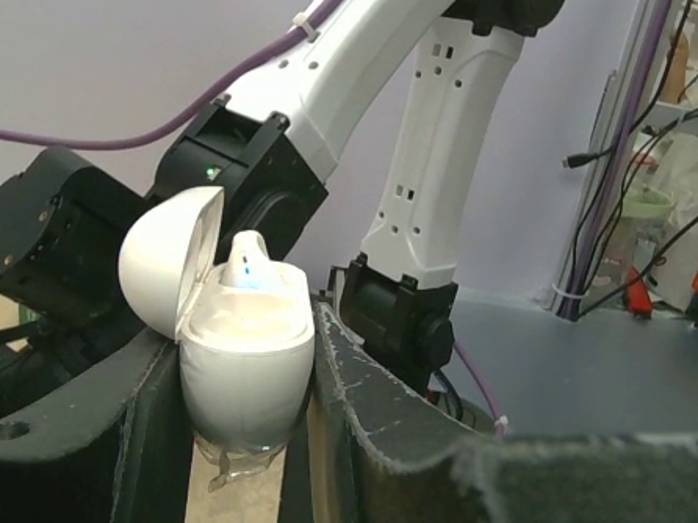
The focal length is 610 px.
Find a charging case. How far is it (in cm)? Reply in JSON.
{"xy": [248, 340], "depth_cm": 10.3}
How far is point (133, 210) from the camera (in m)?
0.272
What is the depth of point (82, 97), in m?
0.770
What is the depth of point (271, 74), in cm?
33.5
